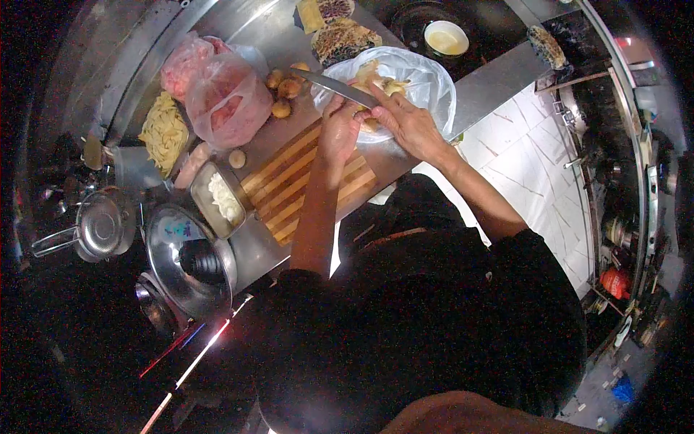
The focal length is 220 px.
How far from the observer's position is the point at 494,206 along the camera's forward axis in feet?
1.009

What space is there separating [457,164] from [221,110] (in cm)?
43.0

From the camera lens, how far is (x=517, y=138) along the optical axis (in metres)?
1.216

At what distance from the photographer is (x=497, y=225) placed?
320 millimetres

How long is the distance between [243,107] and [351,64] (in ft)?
0.810

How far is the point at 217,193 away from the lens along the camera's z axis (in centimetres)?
53.8

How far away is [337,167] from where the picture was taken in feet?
1.139

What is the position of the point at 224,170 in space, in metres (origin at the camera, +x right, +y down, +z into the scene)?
(-0.355, -0.113, 0.527)

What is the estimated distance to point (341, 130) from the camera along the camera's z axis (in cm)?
31.9

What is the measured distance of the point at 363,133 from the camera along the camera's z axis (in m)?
0.465

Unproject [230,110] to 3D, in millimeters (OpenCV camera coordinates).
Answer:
(-242, -198, 353)

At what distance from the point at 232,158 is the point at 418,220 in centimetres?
51.2

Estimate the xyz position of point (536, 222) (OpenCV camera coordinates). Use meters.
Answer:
(1.543, 0.094, 1.405)

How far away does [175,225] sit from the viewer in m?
0.498

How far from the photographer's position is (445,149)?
309mm
